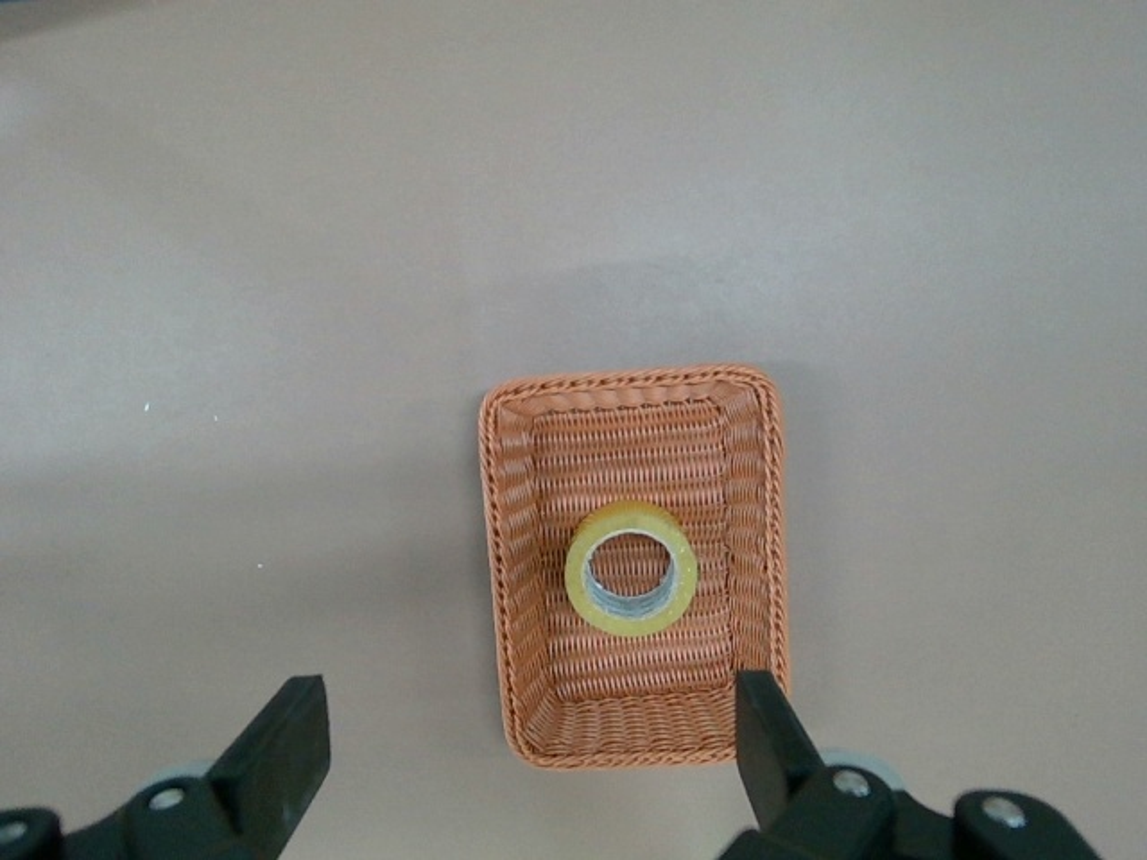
Q: What is the true 3D distance from the reddish-brown basket seen at column 683, row 439 to the tape seen at column 615, row 613 (cm)? Tell me briefly.
A: Looks like 16.4 centimetres.
Q: How wide should I open the fingers to get around the tape (cm)? Tell me briefly.
A: Just about 11.1 centimetres.
Q: How far does the reddish-brown basket lie from the point of view of this shot (cm)? Tell me briefly.
A: About 61.6 centimetres from the camera.
Q: Check whether the width of the reddish-brown basket is under 50 centimetres. (Y/N)
A: Y
